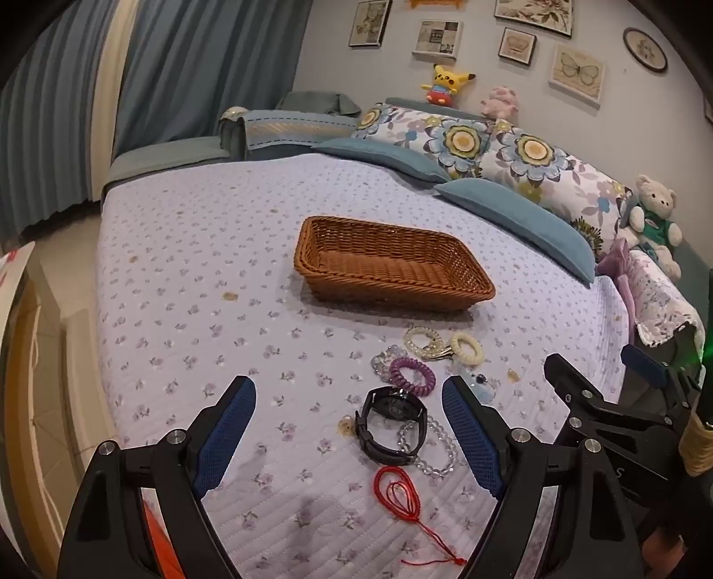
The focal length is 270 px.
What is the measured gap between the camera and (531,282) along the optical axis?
0.58m

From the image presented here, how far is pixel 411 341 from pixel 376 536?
0.765ft

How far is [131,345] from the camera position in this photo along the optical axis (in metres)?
0.24

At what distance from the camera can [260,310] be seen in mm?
333

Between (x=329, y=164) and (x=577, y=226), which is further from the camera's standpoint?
(x=329, y=164)

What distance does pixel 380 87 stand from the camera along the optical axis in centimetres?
141.7

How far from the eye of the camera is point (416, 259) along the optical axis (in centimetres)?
49.9

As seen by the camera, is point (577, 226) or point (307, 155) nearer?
point (577, 226)

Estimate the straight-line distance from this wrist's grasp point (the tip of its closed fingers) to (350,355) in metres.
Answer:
0.18

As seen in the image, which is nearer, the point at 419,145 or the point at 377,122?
the point at 419,145

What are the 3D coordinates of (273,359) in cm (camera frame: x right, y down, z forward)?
(-8.2, 5.8, 27.7)

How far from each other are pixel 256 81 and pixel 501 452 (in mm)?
2735

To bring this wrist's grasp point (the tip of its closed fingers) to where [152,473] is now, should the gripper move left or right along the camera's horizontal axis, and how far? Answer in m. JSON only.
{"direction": "left", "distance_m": 0.058}

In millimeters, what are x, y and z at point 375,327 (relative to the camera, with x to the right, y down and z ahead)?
(31, 29, 356)

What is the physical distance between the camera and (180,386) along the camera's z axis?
0.22 m

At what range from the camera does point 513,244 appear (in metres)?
0.72

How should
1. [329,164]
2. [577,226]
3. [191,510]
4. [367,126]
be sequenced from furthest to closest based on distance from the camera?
[367,126], [329,164], [577,226], [191,510]

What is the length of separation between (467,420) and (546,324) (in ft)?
1.58

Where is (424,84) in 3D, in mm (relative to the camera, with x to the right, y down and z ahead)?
(413, -1239, 1143)

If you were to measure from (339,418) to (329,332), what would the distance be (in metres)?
0.12

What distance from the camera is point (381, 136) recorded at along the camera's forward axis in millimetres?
1172

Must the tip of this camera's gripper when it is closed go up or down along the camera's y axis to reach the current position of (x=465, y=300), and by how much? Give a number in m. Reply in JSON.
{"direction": "up", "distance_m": 0.041}

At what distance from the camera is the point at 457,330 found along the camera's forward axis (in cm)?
37.6

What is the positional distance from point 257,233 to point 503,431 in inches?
20.61

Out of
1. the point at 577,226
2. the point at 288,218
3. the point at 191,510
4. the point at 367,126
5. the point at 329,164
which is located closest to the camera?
the point at 191,510

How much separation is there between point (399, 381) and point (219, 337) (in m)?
0.20

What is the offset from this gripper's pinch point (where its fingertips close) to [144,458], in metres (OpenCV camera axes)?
(-0.063, 0.012, -0.074)
